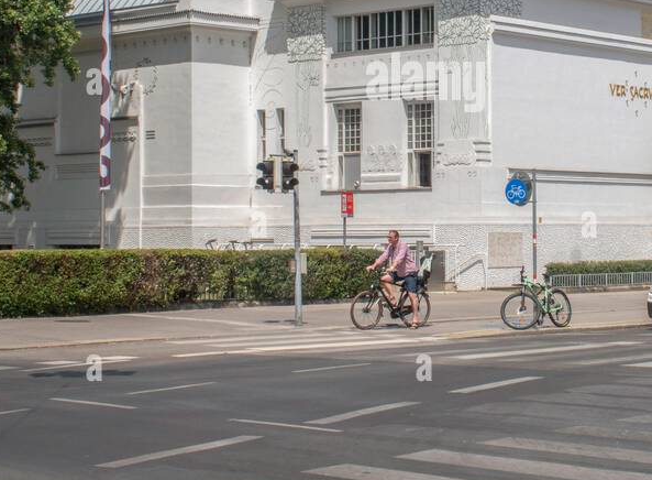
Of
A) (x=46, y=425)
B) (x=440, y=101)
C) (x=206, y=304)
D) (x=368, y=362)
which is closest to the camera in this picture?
(x=46, y=425)

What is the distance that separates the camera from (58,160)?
47.4 meters

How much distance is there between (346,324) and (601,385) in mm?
12686

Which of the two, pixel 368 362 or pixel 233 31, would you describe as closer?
pixel 368 362

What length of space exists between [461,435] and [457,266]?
26157mm

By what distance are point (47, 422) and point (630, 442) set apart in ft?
18.6

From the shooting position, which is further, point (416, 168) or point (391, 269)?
point (416, 168)

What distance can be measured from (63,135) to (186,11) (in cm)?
674

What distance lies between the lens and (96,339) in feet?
83.2

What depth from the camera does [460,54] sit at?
39233 millimetres

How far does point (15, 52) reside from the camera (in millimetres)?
37062

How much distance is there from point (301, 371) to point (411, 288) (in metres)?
8.77

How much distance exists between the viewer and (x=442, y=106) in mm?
39565

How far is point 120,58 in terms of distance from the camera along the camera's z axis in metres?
46.1

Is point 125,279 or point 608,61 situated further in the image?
point 608,61

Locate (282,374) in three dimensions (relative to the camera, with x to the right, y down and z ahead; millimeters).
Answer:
(-569, 1762, 18617)

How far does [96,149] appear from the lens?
151 ft

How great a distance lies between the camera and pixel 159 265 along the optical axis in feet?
105

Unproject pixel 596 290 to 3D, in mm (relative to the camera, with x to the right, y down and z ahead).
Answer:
(7650, 1427, 39275)

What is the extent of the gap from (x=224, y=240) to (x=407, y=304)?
1655 cm

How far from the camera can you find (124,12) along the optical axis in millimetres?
45654

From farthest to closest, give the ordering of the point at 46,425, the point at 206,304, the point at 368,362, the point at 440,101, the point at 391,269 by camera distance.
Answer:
1. the point at 440,101
2. the point at 206,304
3. the point at 391,269
4. the point at 368,362
5. the point at 46,425

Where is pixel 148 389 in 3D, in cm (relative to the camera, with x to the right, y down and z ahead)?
(-211, 177, 1708)
